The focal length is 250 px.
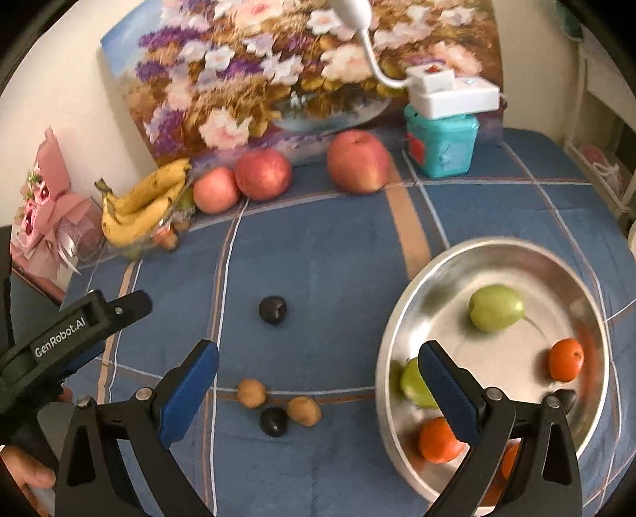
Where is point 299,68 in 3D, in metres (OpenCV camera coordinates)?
(-0.023, -0.263, 0.232)

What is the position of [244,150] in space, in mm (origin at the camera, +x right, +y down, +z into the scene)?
(-111, -185, 326)

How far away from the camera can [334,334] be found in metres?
0.202

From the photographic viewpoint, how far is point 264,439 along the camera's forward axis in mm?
168

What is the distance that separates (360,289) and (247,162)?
21.8 cm

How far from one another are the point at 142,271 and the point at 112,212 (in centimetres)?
13.3

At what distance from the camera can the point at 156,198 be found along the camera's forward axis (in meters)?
0.300

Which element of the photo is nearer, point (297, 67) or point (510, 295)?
point (510, 295)

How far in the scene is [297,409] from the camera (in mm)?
163

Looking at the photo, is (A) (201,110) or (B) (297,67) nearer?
(B) (297,67)

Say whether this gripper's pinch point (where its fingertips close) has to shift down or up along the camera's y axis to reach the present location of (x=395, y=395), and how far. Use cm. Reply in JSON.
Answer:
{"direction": "down", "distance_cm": 4.8}

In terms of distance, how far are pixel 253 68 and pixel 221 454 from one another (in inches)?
17.29

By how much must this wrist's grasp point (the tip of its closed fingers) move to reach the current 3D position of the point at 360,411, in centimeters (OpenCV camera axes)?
(3.3, 7.0, 3.6)

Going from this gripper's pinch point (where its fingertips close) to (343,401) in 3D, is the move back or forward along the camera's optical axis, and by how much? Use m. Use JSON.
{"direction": "forward", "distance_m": 0.042}

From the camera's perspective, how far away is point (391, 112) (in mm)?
273

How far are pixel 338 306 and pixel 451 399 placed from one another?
0.146 m

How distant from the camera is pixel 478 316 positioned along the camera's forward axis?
16.1 cm

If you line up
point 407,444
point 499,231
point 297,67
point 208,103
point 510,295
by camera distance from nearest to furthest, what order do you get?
point 407,444 < point 510,295 < point 499,231 < point 297,67 < point 208,103

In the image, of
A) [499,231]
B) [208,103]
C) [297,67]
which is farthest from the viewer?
[208,103]

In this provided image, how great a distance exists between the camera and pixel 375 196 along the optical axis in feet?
0.882

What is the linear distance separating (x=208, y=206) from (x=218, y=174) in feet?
0.159

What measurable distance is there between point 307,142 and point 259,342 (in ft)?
0.905

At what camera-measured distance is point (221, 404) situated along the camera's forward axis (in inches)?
7.54

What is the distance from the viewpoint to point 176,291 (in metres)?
0.275

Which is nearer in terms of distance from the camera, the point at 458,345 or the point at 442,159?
the point at 458,345

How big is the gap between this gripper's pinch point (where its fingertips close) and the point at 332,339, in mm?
75

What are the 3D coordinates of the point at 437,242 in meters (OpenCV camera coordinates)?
(0.116, -0.029, 0.213)
